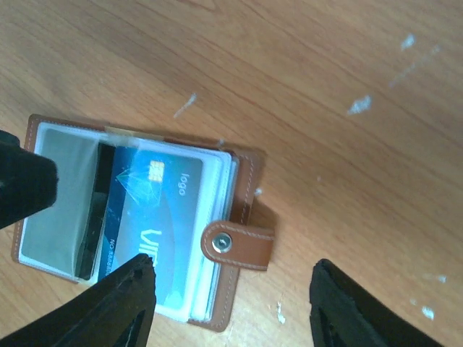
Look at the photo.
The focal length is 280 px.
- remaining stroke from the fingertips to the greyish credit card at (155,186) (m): 0.067
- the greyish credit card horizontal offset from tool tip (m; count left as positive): 0.045
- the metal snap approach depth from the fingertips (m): 0.040
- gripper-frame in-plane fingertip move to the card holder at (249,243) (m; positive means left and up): (-0.007, -0.026)
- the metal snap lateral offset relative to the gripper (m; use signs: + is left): 0.006
